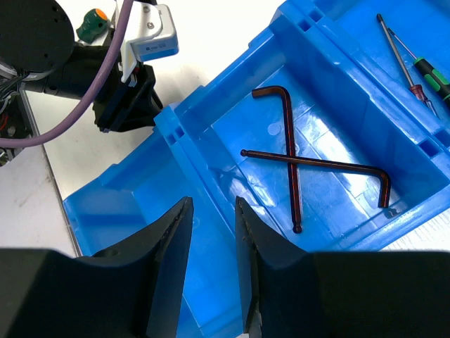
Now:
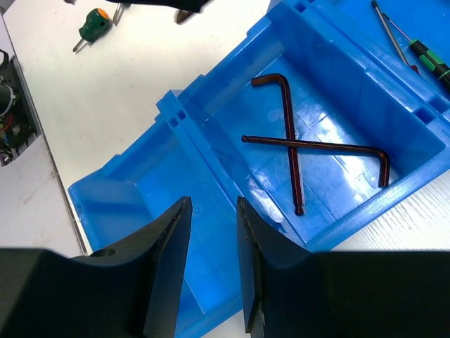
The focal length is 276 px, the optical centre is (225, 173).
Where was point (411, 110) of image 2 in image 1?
[416, 142]
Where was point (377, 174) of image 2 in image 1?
[377, 195]
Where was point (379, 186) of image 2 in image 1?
[379, 206]
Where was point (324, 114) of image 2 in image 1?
[326, 129]
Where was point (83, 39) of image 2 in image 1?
[80, 40]
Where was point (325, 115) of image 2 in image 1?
[326, 131]
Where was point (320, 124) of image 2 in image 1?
[321, 140]
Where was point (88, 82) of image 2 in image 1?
hidden
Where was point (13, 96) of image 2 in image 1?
[8, 97]
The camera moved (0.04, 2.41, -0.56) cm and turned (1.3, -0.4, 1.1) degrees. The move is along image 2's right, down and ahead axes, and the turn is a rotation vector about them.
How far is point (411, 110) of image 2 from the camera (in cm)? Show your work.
In image 1: (416, 142)
Lens distortion: small
Without the rotation = (416, 142) rotated by (-1.3, 0.4, -1.1) degrees = (418, 145)
Parallax in y = 145 - 110 = 35 px
Pixels from centre = 145 - 173 = -28 px
Depth = (focal length * move down - pixels from centre * move ahead) / parallax = (276 * 2.41 - (-28) * (-0.56)) / 35 = (665.16 - 15.68) / 35 = 649.48 / 35 = 18.6 cm
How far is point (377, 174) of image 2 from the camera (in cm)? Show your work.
In image 1: (377, 195)
Lens distortion: small
Without the rotation = (377, 195) rotated by (-1.3, 0.4, -1.1) degrees = (380, 198)
Parallax in y = 198 - 174 = 24 px
Pixels from centre = 198 - 173 = 25 px
Depth = (focal length * move down - pixels from centre * move ahead) / parallax = (276 * 2.41 - 25 * (-0.56)) / 24 = (665.16 - (-14)) / 24 = 679.16 / 24 = 28.3 cm
